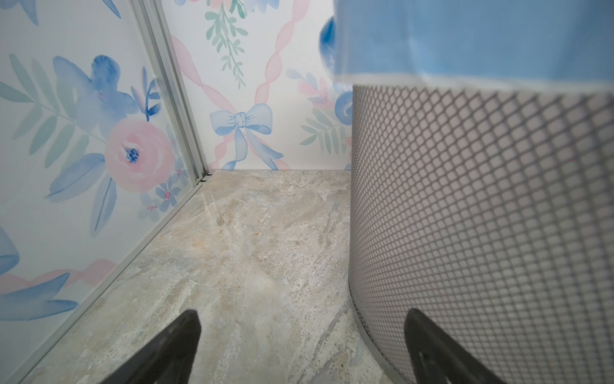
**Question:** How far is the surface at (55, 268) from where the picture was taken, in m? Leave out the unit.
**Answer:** 0.263

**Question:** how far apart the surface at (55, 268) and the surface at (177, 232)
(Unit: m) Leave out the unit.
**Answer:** 0.133

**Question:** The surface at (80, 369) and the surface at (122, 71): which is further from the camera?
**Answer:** surface at (122, 71)

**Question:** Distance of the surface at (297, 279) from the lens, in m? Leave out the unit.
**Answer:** 0.253

